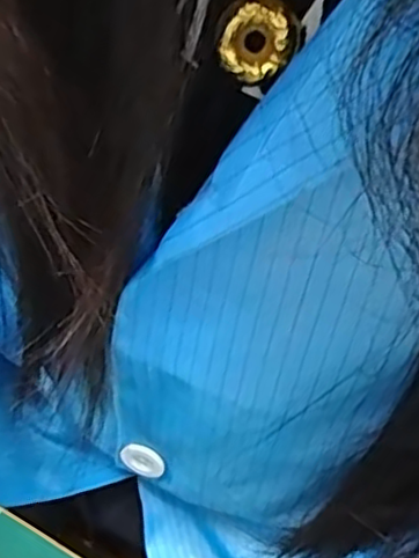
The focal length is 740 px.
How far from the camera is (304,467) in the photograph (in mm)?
259

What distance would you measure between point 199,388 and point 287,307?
0.04 metres

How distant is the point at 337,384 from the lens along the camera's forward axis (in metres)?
0.22

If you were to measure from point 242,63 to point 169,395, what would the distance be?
10.5cm

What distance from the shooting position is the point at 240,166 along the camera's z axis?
184 mm

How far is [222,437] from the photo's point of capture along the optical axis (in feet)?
0.84

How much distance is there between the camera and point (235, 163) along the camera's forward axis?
185mm

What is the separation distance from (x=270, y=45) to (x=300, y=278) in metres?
0.06

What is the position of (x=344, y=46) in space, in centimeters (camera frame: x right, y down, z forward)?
(2.6, -4.4, 16.6)

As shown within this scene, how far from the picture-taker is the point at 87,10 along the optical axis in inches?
6.60

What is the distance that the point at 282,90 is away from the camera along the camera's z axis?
174mm

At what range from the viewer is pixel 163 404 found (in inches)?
10.08

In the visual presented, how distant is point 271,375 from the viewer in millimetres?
226

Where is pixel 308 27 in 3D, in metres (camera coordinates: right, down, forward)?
(0.022, -0.057, 0.196)

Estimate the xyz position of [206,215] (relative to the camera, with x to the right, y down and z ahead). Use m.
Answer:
(-0.001, -0.015, 0.191)
